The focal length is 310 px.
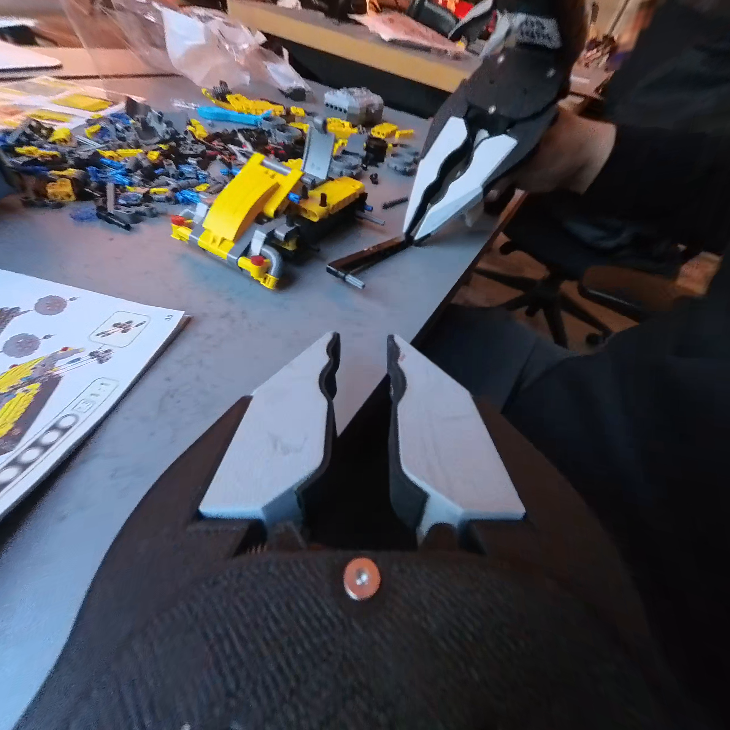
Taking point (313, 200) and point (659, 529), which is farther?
point (313, 200)

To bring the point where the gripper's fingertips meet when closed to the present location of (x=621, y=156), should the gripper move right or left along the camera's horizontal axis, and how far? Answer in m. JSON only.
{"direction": "right", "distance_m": 0.230}

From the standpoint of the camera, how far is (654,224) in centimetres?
31.2

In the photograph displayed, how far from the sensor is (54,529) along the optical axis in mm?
106

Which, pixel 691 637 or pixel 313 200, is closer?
pixel 691 637

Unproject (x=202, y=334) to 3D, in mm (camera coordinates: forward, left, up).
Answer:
(172, 91, 17)

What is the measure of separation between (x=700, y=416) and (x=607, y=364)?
7.5cm

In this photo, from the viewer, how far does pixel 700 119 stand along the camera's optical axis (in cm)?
70.3

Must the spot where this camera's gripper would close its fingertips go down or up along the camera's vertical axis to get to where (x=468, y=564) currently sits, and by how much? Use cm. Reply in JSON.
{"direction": "down", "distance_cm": 4.9}

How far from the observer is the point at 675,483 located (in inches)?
5.84

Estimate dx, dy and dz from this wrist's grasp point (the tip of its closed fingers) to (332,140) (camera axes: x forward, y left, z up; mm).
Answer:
(80, 24, 155)

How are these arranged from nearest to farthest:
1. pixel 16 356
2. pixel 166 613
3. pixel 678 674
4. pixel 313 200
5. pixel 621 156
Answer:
pixel 166 613 < pixel 678 674 < pixel 16 356 < pixel 313 200 < pixel 621 156

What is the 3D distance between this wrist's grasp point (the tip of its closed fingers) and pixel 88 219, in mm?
229

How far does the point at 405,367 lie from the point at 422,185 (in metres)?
0.222

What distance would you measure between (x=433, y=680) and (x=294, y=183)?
23.7 centimetres

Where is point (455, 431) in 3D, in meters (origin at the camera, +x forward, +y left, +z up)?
(0.082, -0.024, -0.018)

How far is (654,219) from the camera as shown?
30.6 centimetres

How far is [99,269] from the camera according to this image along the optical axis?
19.1 centimetres

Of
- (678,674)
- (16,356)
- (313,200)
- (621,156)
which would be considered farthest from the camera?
(621,156)

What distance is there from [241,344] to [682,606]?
0.234 meters

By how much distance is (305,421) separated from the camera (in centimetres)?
8.5

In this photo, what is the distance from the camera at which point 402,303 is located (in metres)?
0.218

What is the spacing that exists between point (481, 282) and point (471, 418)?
155.2 cm

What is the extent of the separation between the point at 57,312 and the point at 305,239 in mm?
147

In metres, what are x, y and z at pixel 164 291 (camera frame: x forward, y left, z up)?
(0.188, 0.123, 0.045)

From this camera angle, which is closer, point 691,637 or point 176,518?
point 176,518

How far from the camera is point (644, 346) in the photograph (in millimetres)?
200
